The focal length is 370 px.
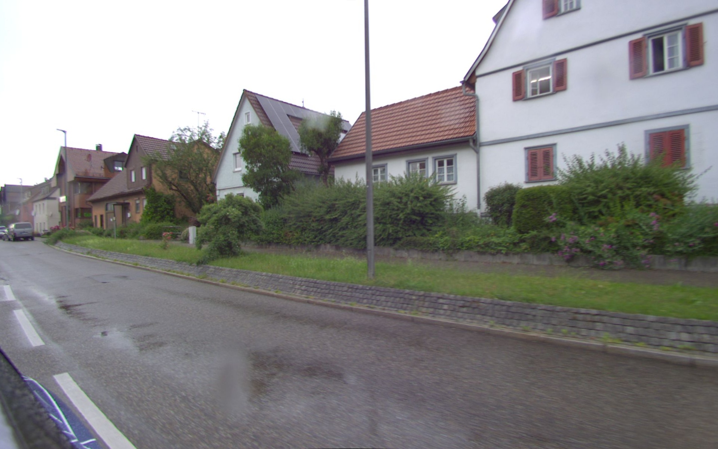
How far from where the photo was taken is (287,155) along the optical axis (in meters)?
17.4

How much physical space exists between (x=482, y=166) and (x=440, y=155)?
1728mm

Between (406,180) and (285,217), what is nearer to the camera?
(406,180)

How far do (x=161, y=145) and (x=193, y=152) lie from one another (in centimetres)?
284

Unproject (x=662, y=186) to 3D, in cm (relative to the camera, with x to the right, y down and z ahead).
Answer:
(709, -81, 856)

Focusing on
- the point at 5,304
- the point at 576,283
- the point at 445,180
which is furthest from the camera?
the point at 445,180

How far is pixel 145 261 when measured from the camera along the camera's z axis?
13672 millimetres

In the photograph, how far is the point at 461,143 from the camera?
43.6ft

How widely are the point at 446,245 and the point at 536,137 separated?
192 inches

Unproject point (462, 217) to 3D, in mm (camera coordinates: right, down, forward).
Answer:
(3334, -175, 11448)

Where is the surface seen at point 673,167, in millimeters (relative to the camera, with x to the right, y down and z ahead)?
(7468, -1261, 8707)

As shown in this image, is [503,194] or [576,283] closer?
[576,283]

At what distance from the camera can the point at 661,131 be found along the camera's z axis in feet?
32.5

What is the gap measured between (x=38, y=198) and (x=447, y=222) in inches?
3023

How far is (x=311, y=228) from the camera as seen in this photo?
14.4 meters

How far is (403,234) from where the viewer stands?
11656 millimetres

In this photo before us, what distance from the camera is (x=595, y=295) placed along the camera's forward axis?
5430 mm

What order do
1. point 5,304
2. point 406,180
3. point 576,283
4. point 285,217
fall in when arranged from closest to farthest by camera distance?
point 576,283 < point 5,304 < point 406,180 < point 285,217

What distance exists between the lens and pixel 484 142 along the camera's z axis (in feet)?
42.5

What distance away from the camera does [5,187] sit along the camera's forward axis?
76.4 meters

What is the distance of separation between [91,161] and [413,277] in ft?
176

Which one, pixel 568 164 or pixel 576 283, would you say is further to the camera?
pixel 568 164

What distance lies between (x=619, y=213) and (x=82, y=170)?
5333 cm
